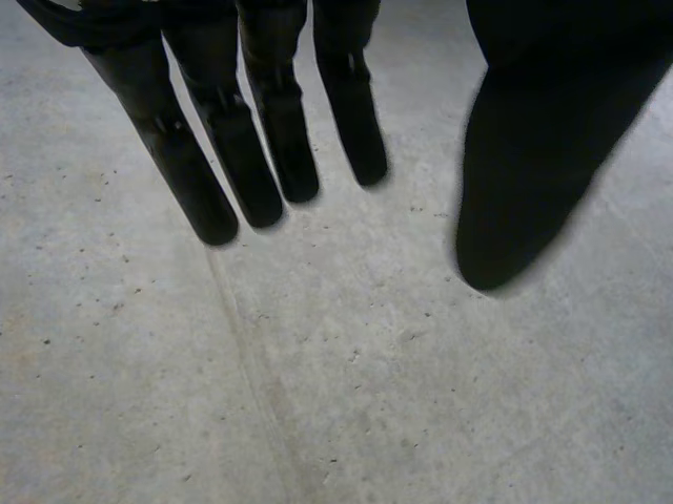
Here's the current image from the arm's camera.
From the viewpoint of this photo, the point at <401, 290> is 85.9cm away.
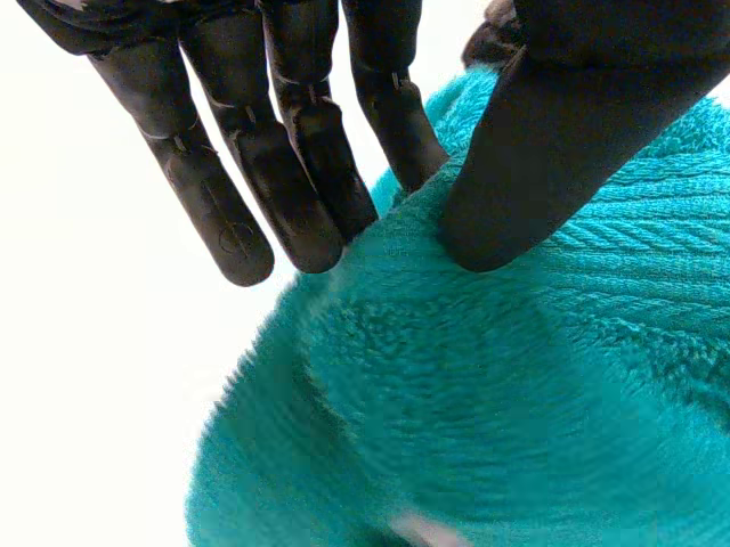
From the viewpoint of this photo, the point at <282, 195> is 12.7cm away.
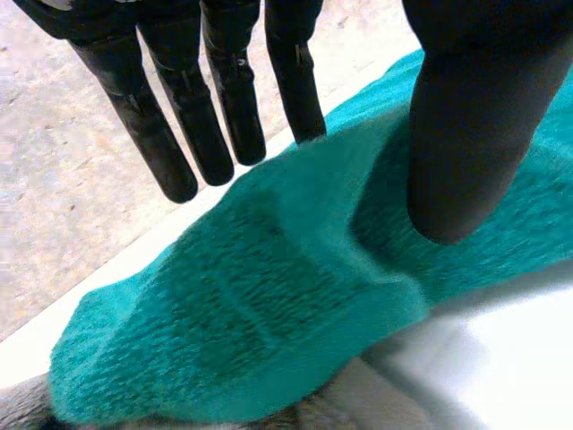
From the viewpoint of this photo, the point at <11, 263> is 49.6cm away.
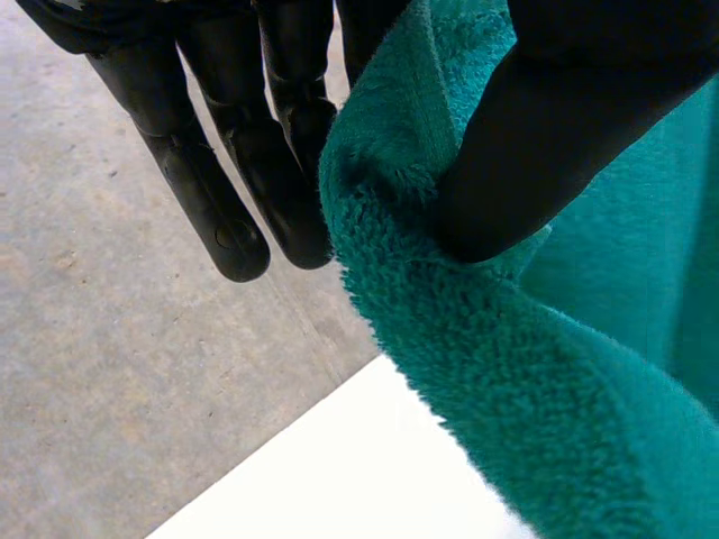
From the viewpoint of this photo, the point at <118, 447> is 63.6cm away.
